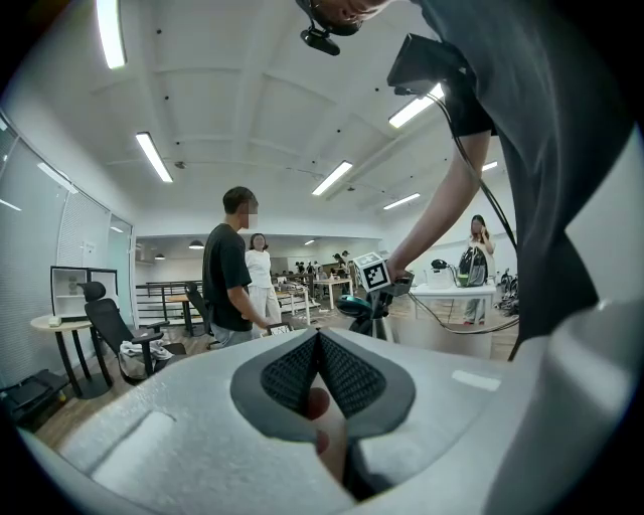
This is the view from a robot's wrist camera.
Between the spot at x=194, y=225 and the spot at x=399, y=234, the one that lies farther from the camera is the spot at x=399, y=234.
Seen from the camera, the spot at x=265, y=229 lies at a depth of 4.0 m.
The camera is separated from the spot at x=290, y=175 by 3.9 m.
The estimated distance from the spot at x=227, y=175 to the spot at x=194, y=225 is 1.6 m.
